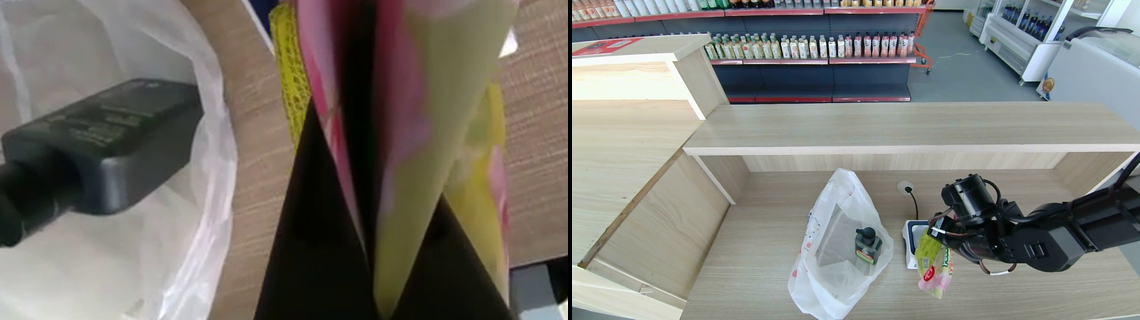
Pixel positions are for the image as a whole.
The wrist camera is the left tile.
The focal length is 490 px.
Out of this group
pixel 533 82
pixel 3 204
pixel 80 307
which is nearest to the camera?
pixel 3 204

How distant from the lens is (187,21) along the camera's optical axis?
0.235m

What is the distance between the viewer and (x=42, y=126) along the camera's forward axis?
0.226 metres

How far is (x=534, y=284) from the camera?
0.877 m

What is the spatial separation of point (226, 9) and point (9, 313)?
0.228 metres

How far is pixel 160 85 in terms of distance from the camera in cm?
28.4

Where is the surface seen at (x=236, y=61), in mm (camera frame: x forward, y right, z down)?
(272, -26, -56)

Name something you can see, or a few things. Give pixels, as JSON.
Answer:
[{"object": "packet", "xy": [402, 82]}]

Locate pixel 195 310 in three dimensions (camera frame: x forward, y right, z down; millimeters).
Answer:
(310, -55, 93)

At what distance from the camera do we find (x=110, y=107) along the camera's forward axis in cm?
25.1

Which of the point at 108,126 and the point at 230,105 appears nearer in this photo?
the point at 108,126

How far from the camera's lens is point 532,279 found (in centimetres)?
87.4

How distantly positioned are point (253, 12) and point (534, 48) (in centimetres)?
13.2

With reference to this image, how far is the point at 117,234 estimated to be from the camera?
0.344 meters

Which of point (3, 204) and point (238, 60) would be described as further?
point (238, 60)

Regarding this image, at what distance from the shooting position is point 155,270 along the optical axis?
1.054ft

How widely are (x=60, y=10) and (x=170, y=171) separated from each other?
13.2 cm

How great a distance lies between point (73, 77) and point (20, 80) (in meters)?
0.048
